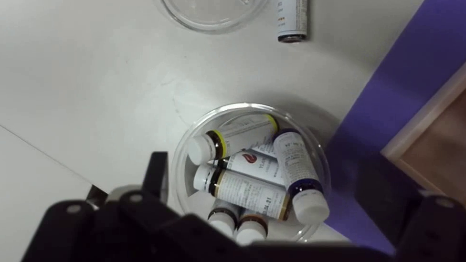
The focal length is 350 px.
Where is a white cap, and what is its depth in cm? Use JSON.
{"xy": [310, 204], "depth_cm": 23.1}
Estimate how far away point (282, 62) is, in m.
0.315
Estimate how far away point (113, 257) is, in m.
0.115
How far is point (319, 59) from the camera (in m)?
0.307
